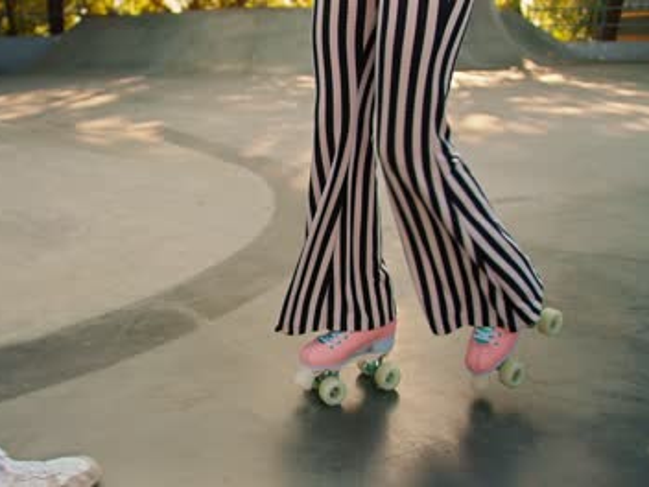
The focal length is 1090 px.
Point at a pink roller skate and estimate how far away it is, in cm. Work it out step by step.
Location: (342, 355)
Opposite edges: (295, 377), (393, 345)
Size in the image = √((393 − 295)² + (377 − 345)²) = 103 px
True size ≈ 25.0 cm
Distance from the camera = focal length × true size / size in the image = 1090 × 25.0 / 103 = 264.6 cm
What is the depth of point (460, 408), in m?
2.629
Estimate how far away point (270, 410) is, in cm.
263.4
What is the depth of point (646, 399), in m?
2.631
